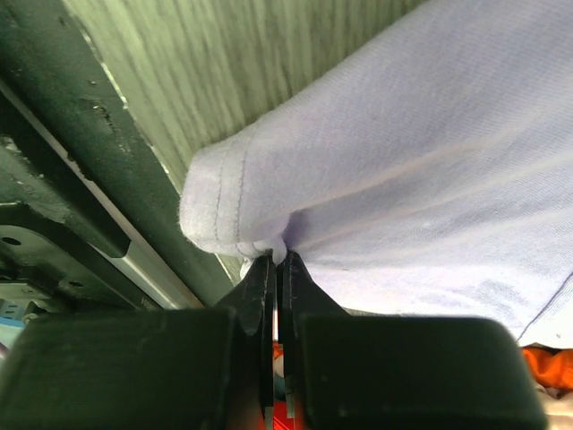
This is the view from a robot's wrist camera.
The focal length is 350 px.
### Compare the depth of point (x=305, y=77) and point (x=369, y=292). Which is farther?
Point (x=369, y=292)

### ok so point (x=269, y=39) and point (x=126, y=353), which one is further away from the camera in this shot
Point (x=269, y=39)

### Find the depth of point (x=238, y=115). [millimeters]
89 millimetres

